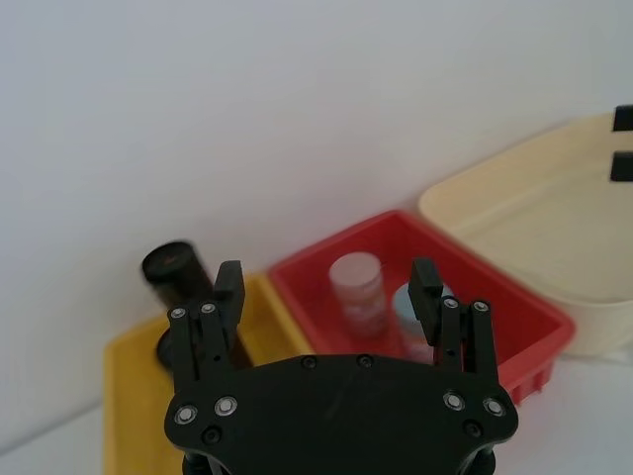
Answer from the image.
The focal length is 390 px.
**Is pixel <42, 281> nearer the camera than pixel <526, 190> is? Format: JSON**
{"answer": true}

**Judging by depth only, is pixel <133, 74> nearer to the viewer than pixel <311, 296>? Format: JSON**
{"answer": true}

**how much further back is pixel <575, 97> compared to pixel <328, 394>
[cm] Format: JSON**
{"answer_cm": 48.1}

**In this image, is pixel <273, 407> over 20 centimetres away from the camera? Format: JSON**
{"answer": false}

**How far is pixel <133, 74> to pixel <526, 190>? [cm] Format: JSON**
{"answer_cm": 52.4}

